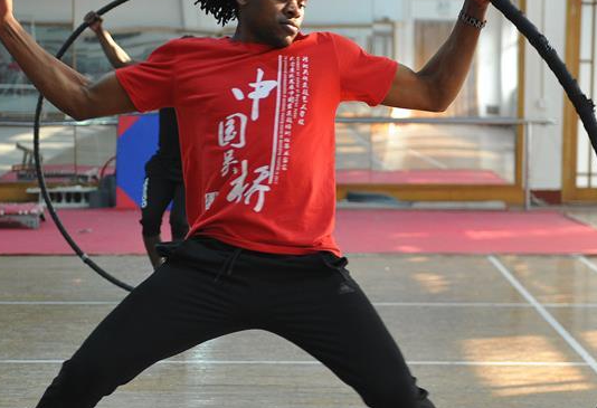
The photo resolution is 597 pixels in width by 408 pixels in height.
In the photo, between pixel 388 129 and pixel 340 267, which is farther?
pixel 388 129

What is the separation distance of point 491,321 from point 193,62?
5035 millimetres

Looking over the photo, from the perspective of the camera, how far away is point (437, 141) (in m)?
15.0

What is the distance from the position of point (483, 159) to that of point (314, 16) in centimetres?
255

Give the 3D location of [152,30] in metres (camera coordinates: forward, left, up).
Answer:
(14.39, 1.62, 1.92)

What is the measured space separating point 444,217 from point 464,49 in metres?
10.1

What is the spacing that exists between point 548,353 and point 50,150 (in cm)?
874

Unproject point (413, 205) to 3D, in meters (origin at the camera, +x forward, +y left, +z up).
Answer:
(14.72, -1.30, -0.01)

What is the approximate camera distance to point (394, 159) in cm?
1498

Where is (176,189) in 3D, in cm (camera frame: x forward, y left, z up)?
(751, 71, 8)

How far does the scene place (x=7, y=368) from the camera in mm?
6736

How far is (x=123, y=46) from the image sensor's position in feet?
46.8

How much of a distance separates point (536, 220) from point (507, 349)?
625 cm

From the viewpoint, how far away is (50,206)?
7.47 m

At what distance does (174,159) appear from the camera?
742cm

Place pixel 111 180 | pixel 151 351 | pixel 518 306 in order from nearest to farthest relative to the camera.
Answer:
1. pixel 151 351
2. pixel 518 306
3. pixel 111 180

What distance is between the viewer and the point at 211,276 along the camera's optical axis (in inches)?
137

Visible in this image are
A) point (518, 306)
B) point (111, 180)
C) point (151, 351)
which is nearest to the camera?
point (151, 351)

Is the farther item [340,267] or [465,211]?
[465,211]

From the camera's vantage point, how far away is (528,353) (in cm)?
730

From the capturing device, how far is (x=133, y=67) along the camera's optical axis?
3618 millimetres

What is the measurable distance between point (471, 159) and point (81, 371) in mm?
12029
